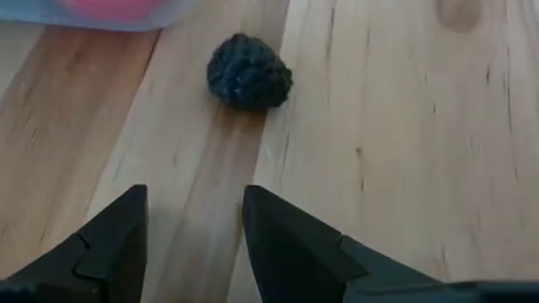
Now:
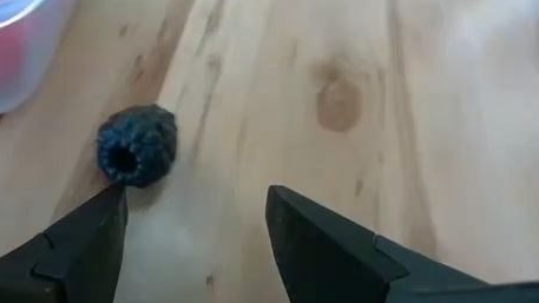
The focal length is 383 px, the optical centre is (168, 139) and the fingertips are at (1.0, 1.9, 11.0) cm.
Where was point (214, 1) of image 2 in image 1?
out of view
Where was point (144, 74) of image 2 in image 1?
out of view
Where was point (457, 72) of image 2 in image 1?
out of view
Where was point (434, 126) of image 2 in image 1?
out of view
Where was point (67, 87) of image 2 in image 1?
[209, 8]
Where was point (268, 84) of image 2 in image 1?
out of view
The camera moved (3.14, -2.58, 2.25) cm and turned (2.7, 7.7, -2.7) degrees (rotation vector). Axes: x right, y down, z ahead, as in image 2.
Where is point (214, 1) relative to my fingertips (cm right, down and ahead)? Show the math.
Same point in image 1: out of view, so can't triangulate
Estimated depth ≈ 16.3 cm
Right of the camera = (x - centre x) × depth / focal length = (214 - 168) × 16.3 / 383 = 2.0 cm
Down from the camera = (y - centre y) × depth / focal length = (1 - 139) × 16.3 / 383 = -5.9 cm
From the fingertips = (right, down, depth) - fingertips = (2.0, -5.9, 16.3) - (1.0, 1.9, 11.0) = (1.0, -7.8, 5.3) cm
Is that point where the fingertips would close? no
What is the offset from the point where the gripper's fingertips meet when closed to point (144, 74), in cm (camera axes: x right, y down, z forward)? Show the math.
Same point in image 1: out of view, so can't triangulate
Estimated depth ≈ 13.7 cm
Right of the camera = (x - centre x) × depth / focal length = (144 - 168) × 13.7 / 383 = -0.9 cm
Down from the camera = (y - centre y) × depth / focal length = (74 - 139) × 13.7 / 383 = -2.3 cm
From the fingertips = (right, down, depth) - fingertips = (-0.9, -2.3, 13.7) - (1.0, 1.9, 11.0) = (-1.9, -4.2, 2.7) cm
Is that point where the fingertips would close? no
